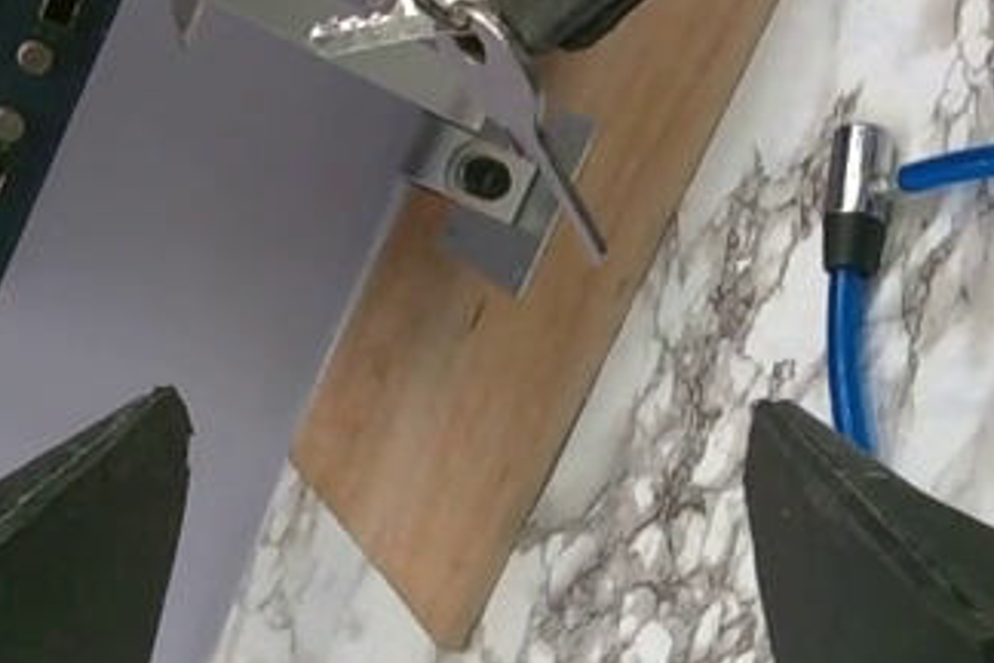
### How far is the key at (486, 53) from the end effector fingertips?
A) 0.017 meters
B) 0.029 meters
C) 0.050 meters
C)

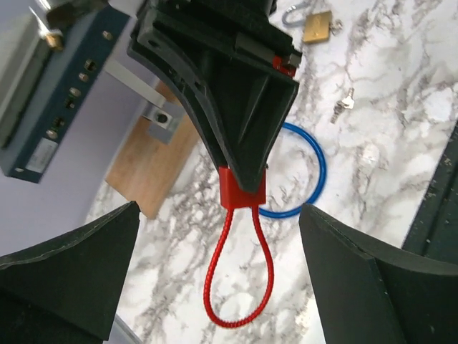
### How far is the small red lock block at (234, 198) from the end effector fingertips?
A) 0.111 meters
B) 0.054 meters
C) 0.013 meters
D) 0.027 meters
B)

